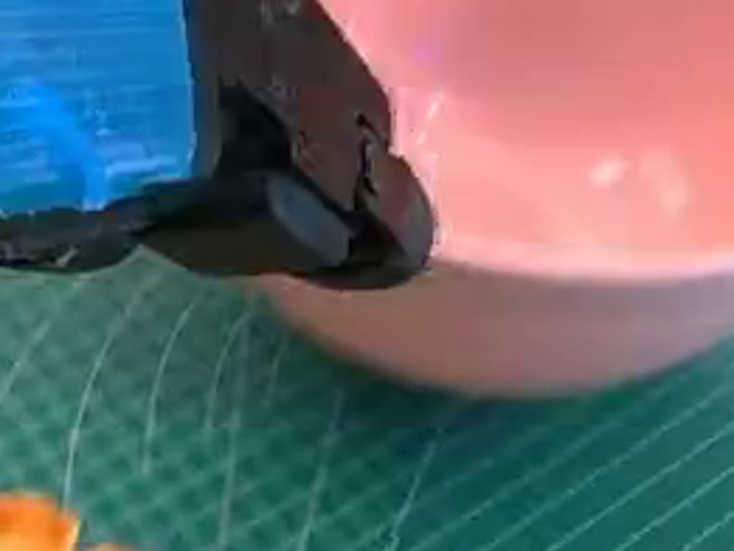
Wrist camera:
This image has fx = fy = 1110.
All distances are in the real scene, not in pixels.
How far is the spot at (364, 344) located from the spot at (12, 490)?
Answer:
9.9 cm.
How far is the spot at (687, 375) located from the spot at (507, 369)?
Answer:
8.4 cm.
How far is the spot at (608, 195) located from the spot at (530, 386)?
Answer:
10.7 cm.
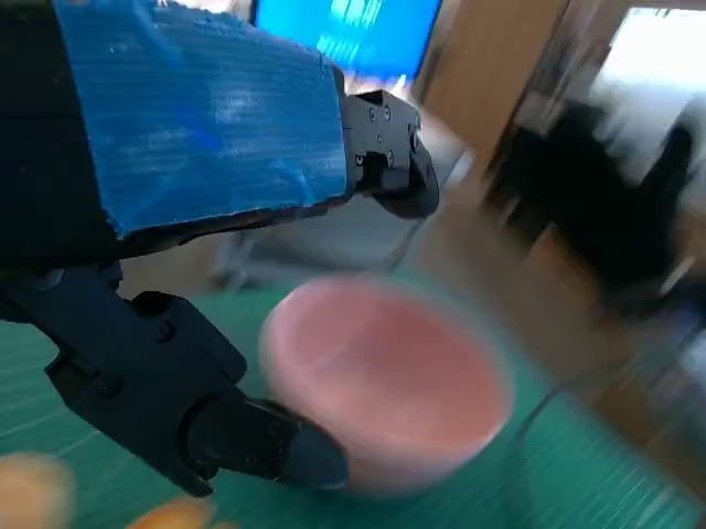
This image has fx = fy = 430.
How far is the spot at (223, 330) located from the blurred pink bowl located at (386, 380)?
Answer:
16.9 cm.
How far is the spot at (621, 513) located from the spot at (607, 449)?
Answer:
7.2 cm.
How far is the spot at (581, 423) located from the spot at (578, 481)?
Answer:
8.0 cm.
